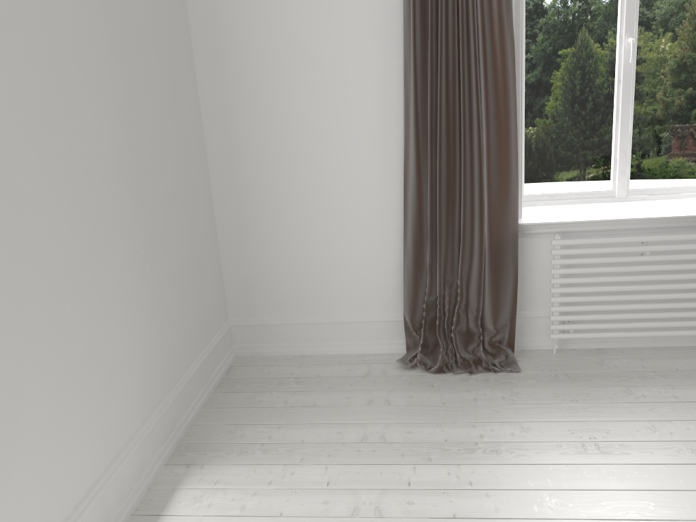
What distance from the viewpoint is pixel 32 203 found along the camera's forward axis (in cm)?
163

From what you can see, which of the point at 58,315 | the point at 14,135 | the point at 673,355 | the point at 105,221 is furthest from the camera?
the point at 673,355

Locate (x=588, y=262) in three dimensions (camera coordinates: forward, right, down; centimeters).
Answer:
(284, 113, 0)

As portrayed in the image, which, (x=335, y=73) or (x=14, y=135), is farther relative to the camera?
(x=335, y=73)

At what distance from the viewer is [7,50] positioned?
1556 millimetres

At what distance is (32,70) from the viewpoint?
5.42ft

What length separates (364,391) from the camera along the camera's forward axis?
278cm

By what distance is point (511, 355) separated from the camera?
2.90 metres

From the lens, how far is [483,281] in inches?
115

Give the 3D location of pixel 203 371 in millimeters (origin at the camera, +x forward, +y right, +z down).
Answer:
(2814, -674, 516)

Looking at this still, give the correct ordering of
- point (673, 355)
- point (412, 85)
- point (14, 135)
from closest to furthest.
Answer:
point (14, 135) → point (412, 85) → point (673, 355)

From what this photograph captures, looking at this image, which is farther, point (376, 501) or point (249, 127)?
point (249, 127)

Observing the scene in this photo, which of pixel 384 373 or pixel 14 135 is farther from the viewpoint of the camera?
pixel 384 373

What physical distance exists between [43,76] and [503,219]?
6.39 feet

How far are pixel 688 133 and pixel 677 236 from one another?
26.0 inches

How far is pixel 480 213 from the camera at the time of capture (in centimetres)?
278

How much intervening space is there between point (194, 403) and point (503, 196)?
5.50 ft

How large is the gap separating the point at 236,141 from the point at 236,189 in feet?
0.79

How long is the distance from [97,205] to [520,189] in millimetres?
1919

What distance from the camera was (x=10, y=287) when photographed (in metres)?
1.53

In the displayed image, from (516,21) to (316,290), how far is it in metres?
1.60

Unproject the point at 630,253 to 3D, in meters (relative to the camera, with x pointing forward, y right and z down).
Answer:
(2.92, 1.37, -0.03)

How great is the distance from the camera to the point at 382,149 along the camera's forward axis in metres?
2.90
